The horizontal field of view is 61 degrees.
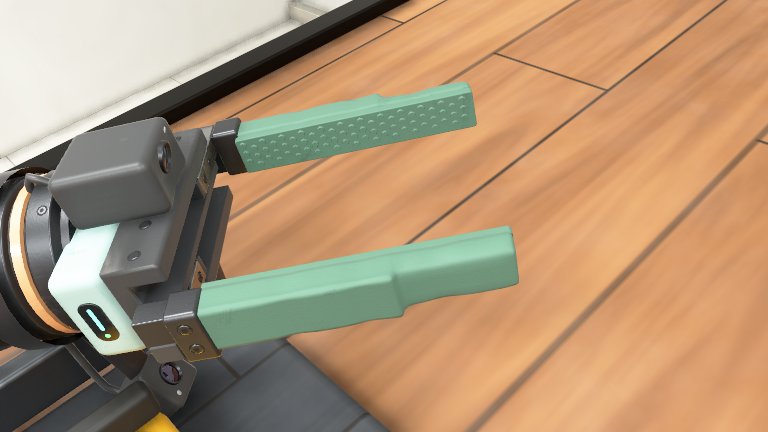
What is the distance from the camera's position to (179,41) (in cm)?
234.6

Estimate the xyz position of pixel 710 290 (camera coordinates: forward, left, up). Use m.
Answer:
(0.344, -0.171, -0.039)

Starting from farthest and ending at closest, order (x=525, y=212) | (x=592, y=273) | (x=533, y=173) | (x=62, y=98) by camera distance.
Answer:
(x=62, y=98) → (x=533, y=173) → (x=525, y=212) → (x=592, y=273)

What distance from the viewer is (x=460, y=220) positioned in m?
0.408

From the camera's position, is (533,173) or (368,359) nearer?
(368,359)

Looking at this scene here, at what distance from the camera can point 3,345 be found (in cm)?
25.0

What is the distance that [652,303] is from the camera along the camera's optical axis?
342 mm

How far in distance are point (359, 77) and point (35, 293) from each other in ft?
1.240

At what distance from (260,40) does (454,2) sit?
199.9cm

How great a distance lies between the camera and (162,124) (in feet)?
0.759

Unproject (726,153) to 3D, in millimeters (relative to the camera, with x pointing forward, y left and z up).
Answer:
(426, -222, 41)

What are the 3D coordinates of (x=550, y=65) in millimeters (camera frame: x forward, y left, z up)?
(538, -136, 123)

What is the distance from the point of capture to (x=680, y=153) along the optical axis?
43.2 cm

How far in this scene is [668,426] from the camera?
29.0 cm

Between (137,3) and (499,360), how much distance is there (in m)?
2.199

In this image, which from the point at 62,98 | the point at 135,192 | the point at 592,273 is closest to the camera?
the point at 135,192

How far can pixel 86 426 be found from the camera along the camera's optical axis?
250mm

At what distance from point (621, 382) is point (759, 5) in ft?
1.405

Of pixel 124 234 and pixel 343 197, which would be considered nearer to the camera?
pixel 124 234

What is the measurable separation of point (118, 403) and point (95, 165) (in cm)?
9.8

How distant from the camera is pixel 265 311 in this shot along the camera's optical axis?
0.201m

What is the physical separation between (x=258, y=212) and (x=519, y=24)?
0.314 metres

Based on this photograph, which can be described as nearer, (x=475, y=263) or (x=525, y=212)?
(x=475, y=263)
